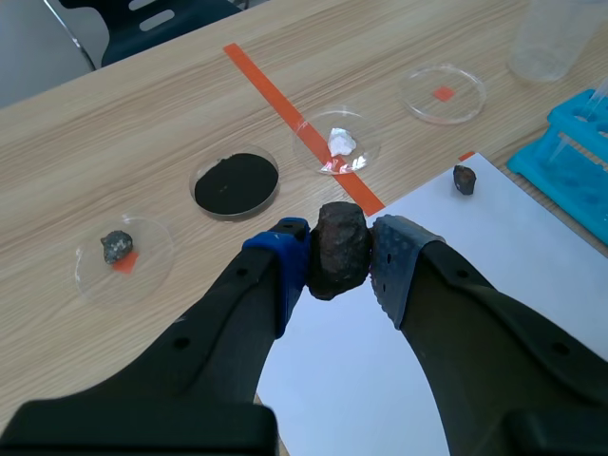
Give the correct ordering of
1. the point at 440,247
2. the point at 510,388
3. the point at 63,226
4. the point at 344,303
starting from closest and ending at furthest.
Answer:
1. the point at 510,388
2. the point at 440,247
3. the point at 344,303
4. the point at 63,226

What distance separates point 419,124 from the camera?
402 millimetres

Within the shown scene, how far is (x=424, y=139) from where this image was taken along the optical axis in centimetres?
39.2

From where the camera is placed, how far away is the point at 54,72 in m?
0.974

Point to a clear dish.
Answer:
(236, 182)

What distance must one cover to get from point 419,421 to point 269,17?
0.531m

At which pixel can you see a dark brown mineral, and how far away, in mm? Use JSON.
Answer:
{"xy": [340, 237], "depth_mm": 133}

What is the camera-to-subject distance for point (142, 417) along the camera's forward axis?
0.051m

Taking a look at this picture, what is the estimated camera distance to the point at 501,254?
319 mm

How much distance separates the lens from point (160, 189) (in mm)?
381

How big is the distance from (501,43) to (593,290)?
1.088 ft

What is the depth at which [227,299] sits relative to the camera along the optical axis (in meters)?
0.090

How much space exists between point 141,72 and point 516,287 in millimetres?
497

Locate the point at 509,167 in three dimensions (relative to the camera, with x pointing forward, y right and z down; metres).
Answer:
(0.363, 0.198, -0.066)

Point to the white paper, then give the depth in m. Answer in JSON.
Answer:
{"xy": [518, 252], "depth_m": 0.319}

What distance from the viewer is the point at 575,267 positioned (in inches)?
12.14

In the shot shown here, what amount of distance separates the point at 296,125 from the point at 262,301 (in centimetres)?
33.9

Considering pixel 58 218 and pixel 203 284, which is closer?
pixel 203 284

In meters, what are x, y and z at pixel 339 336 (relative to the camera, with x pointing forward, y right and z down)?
(0.293, 0.025, 0.080)

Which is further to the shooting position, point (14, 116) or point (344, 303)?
point (14, 116)
